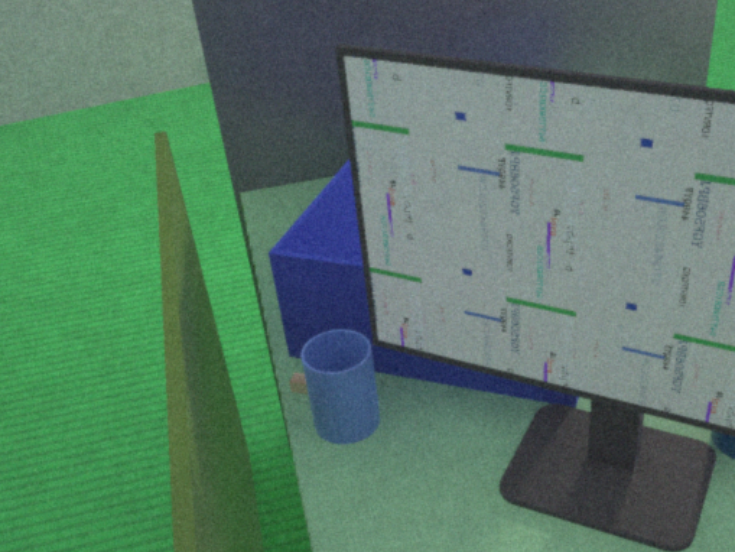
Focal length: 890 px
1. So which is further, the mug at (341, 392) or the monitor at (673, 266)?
The mug.
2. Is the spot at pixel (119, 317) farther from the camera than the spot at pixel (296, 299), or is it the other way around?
The spot at pixel (119, 317).
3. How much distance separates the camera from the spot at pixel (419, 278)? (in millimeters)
972 mm.
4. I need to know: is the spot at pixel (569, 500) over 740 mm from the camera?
Yes.
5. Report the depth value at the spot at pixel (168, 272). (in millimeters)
1210 mm.
